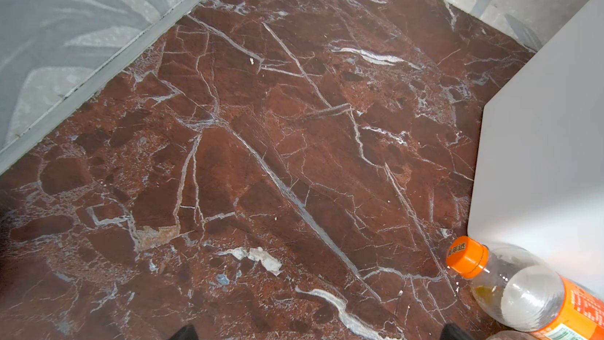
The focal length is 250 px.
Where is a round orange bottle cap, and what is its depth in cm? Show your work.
Pixel: (467, 253)
Endpoints: (458, 273), (476, 241)
Size in pixels = √((476 − 458)² + (273 − 241)²) = 37 px
Physical size ≈ 2.9 cm
Distance = focal length × physical size / size in pixels = 250 × 2.9 / 37 = 19.6 cm
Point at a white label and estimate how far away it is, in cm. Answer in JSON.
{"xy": [562, 334], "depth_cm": 18.6}
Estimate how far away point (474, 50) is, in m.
0.368
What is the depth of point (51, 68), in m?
0.262
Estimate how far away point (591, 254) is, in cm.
18.5
